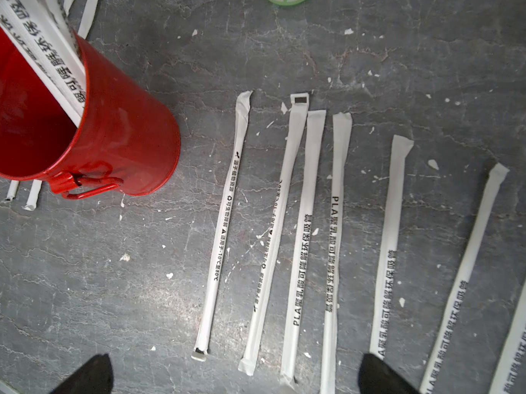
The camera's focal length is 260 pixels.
The lateral move that lines the hand up with the small handle is 9 cm left.
The lateral move that lines the hand up with the red can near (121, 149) is 8 cm left.
The gripper-frame vertical offset from the gripper line to the small handle comes out to 3 cm up.
The approach-axis offset between the TCP and the red can is 11 cm.
Only counting the approach direction, the small handle is forward of the fingertip plane by 10 cm.
